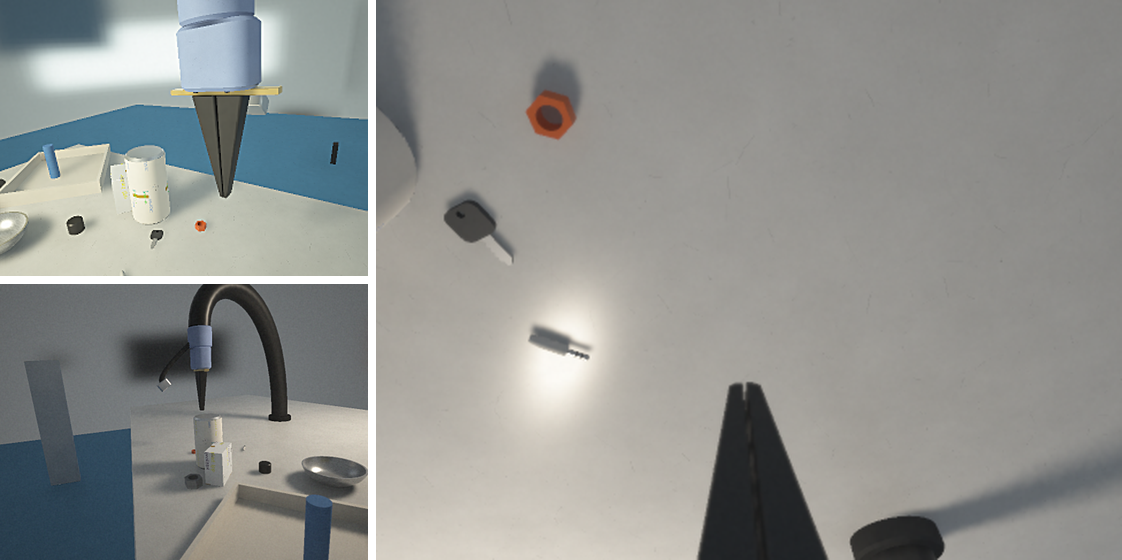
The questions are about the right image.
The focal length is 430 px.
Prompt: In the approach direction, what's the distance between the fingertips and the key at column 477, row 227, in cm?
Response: The key at column 477, row 227 is 10.0 centimetres ahead.

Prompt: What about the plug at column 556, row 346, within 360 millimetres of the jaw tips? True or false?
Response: True

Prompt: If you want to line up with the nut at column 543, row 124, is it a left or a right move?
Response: My answer: left.

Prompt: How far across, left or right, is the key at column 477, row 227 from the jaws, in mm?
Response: About 120 millimetres to the left.

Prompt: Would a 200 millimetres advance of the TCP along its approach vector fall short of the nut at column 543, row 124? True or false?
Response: False

